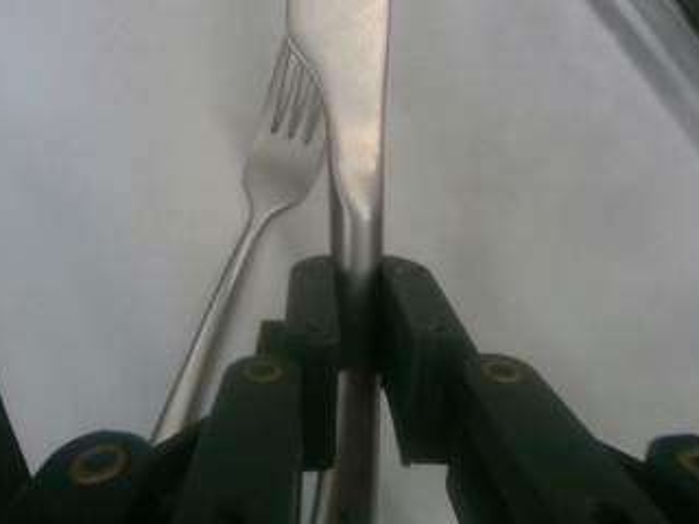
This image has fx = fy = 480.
From the camera's viewpoint, the closer of the fork at (274, 173) and the knife at (354, 108) is the knife.
In this image, the depth of pixel (431, 206) is roughly 0.157 meters.
In the real scene, pixel (486, 101) and the fork at (274, 173) are separated by 0.076 meters, point to point.
In the real scene, pixel (383, 123) and the knife at (354, 108) are separated by 0.006 meters, point to point.
Measured from the camera, pixel (486, 101) is 0.164 meters away.
The distance between the lens and pixel (383, 123) is 0.094 meters.
